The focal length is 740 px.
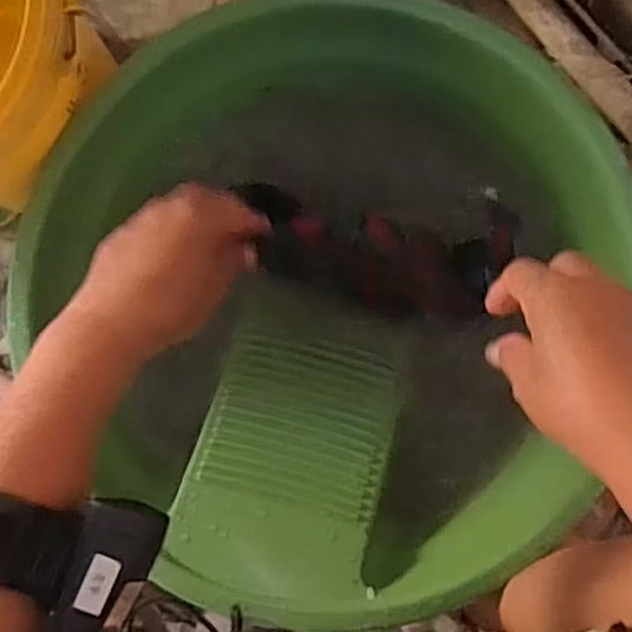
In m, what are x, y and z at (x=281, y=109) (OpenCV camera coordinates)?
(-0.030, -0.181, 0.650)

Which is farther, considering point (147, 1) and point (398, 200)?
point (147, 1)

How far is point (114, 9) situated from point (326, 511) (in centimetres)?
55.3

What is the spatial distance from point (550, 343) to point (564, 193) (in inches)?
11.74

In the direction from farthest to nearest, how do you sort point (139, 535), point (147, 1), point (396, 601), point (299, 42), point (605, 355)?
point (147, 1), point (299, 42), point (396, 601), point (139, 535), point (605, 355)

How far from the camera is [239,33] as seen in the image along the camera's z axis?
0.616 m

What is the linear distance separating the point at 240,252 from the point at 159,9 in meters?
0.440

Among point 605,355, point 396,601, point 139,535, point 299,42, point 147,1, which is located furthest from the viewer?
point 147,1

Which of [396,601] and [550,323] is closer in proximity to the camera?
[550,323]

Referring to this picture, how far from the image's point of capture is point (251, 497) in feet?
1.914

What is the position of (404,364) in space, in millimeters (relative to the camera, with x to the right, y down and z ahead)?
(76, 42, 631)

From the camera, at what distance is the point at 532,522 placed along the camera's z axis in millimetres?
549

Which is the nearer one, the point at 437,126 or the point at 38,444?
the point at 38,444

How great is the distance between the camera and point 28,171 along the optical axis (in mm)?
585

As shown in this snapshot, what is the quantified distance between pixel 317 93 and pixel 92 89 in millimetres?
187

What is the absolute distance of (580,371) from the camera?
30.7cm

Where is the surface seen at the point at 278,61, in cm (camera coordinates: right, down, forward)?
(-3.2, -21.6, 63.2)

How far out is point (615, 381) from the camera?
11.68 inches

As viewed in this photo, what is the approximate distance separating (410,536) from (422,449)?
0.241ft

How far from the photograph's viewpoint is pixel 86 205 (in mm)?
625

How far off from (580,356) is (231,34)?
0.434 meters

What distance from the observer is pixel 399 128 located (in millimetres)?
649

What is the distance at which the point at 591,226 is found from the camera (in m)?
0.566
